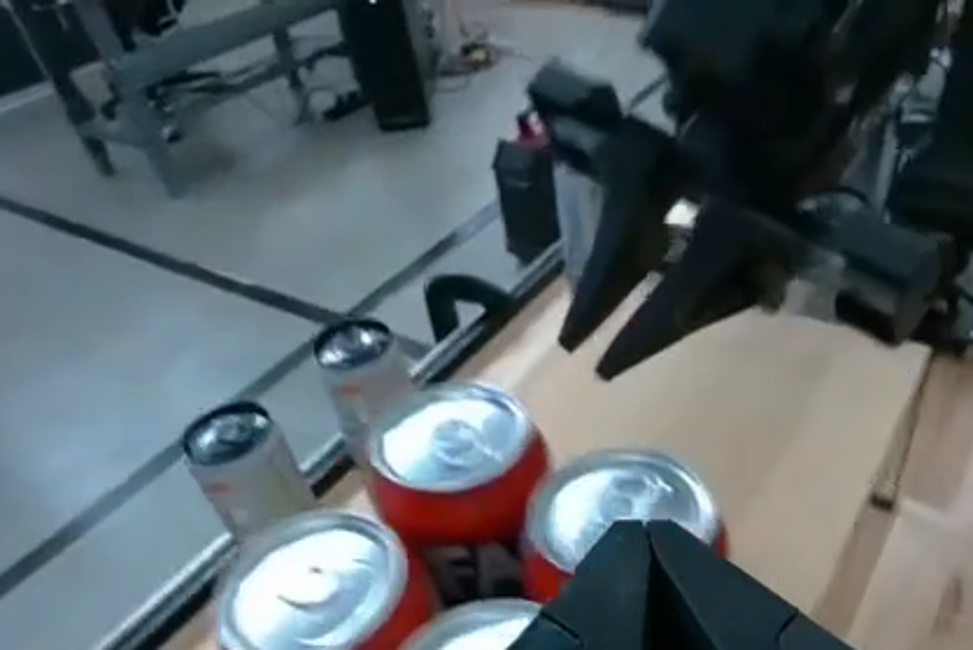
(1) After a 0.24 m push forward along its pointing axis, is the end effector still shy of the grey dark-topped can at pixel column 354, row 348?
Solution: Yes
(2) What's the along-axis gap between the gripper tips and the red soda can at pixel column 625, row 485 (metres)? No need to be exact. Digits only.
Solution: 0.11
(3) How far apart sideways are the gripper tips and the grey dark-topped can at pixel column 354, row 348, and in what direction (metres)? No need to be exact. Digits only. Count left as positive.
Solution: 0.16
